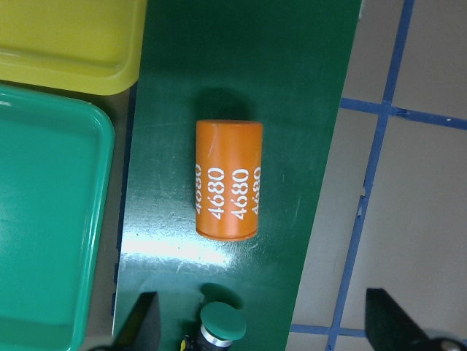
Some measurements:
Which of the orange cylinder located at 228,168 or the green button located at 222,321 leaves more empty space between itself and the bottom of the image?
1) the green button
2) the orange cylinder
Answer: 2
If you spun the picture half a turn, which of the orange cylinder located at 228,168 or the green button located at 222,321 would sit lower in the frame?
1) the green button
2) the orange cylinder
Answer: 2
